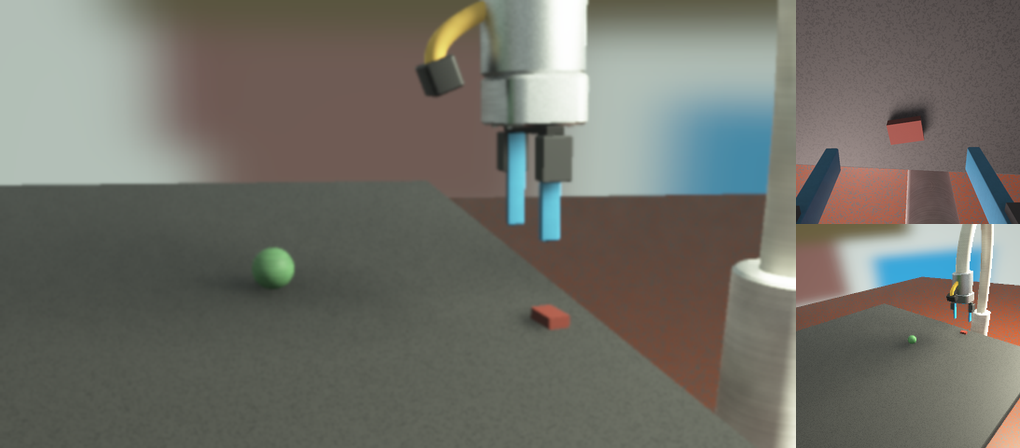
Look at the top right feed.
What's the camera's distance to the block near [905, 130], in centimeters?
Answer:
~18.0cm
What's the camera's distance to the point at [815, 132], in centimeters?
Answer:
~19.4cm
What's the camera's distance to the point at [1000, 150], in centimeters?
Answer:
~19.5cm
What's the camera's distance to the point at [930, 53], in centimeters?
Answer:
~16.6cm
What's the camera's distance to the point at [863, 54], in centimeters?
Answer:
~16.8cm
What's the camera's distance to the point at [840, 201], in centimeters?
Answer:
~119.2cm
